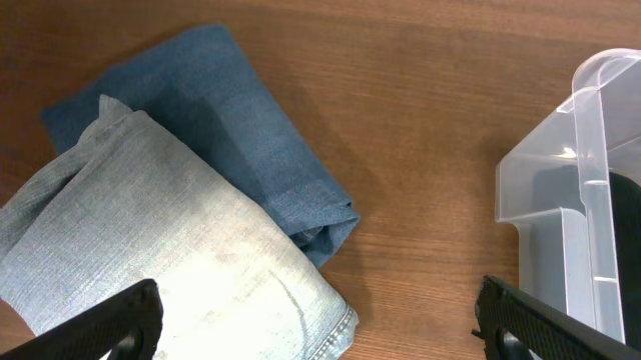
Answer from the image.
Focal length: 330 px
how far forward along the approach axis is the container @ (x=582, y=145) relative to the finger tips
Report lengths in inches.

Along the gripper's pointing direction, the container @ (x=582, y=145) lies ahead of the fingertips by 3.9 in.

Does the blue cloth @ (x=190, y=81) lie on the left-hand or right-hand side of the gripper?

To center on the blue cloth @ (x=190, y=81), the arm must translate left.

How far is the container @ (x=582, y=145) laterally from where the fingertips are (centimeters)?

Seen from the wrist camera, the container @ (x=582, y=145) is offset from the fingertips by 14.5 cm right.

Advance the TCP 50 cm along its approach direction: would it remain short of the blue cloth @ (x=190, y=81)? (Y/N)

N

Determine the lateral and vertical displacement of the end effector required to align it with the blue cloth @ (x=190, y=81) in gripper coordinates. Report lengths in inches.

The sideways and vertical offset from the gripper's axis to the blue cloth @ (x=190, y=81) is 4.6 in left and 1.0 in up.

